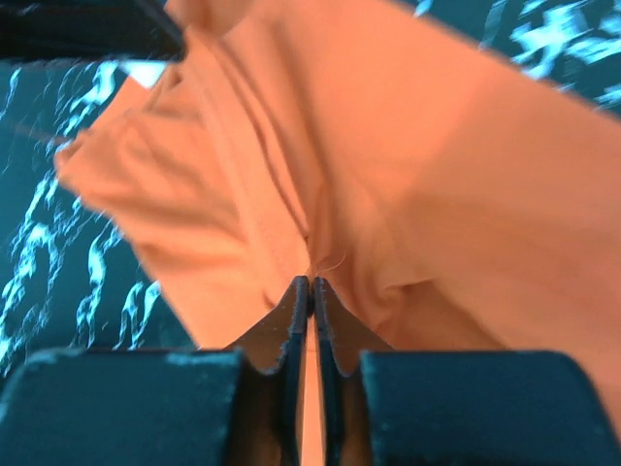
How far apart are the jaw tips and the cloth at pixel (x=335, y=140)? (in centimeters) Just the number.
8.0
